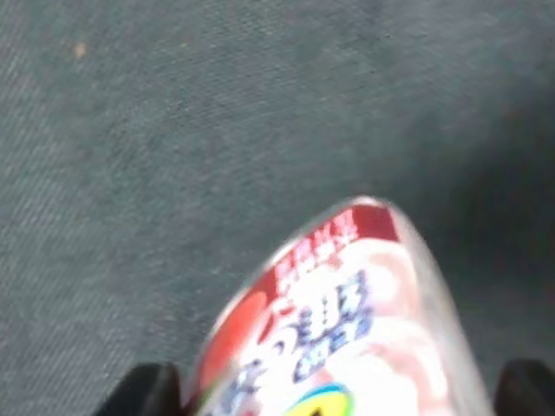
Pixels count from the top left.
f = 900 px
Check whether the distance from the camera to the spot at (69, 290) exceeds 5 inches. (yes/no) Yes
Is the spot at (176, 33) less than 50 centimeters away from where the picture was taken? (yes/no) Yes
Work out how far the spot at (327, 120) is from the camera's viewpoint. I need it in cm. Roughly 27 centimeters
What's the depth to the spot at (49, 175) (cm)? Roughly 27 centimeters
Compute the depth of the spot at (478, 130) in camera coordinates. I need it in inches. Roughly 11 inches
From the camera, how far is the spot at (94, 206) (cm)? Roughly 27 centimeters
